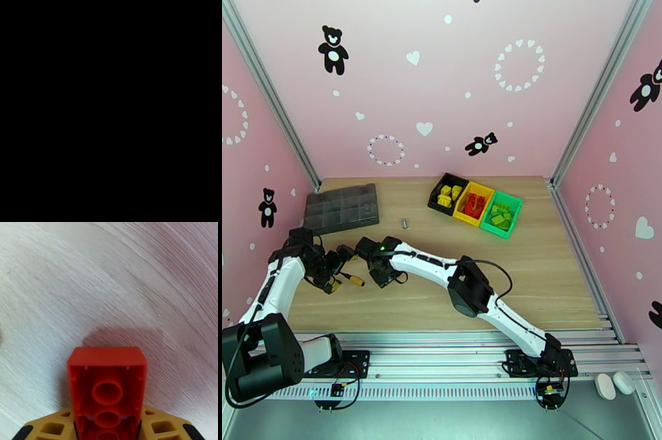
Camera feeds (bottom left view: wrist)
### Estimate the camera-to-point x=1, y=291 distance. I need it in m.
Approx. 0.074 metres.

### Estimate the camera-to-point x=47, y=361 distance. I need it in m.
Approx. 0.083 metres.

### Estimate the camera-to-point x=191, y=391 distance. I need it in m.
Approx. 0.087 metres.

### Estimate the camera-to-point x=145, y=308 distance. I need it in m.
Approx. 0.076 metres.

